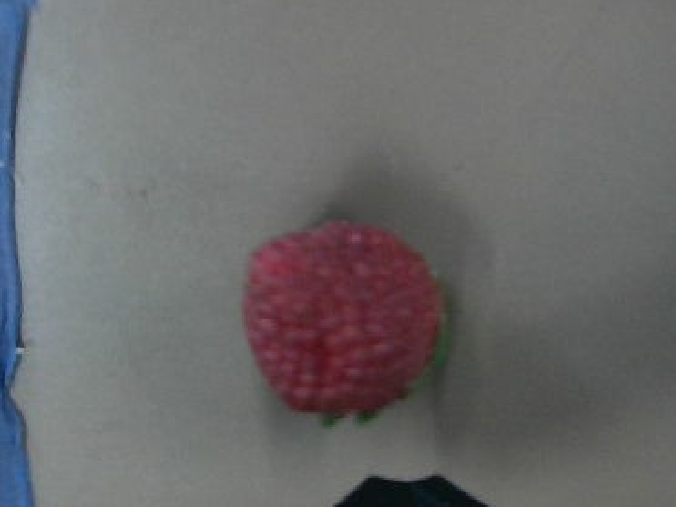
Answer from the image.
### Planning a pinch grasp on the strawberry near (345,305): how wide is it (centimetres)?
3.4 centimetres

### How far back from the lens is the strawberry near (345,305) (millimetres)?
139 millimetres

